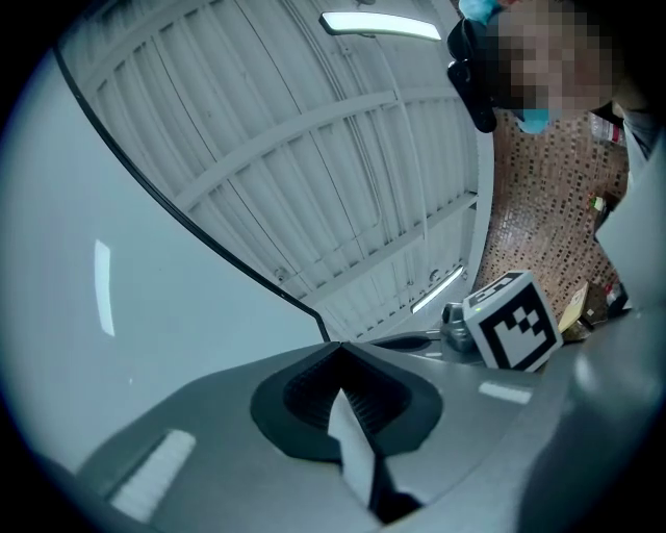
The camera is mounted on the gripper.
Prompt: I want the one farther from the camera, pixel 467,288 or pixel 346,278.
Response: pixel 467,288

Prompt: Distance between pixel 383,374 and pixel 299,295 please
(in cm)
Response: 187

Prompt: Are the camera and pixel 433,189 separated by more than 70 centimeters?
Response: yes

